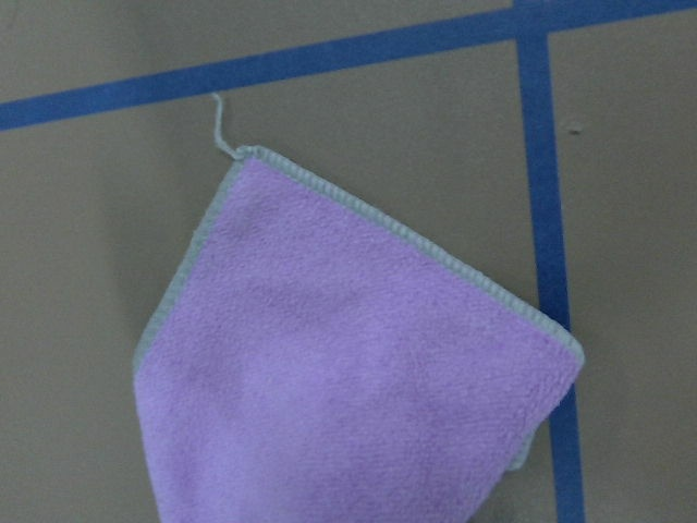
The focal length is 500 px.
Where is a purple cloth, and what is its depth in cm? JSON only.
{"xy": [330, 378], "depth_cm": 18.0}
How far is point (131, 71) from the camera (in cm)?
18.8
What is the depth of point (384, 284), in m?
0.182
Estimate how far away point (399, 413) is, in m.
0.168
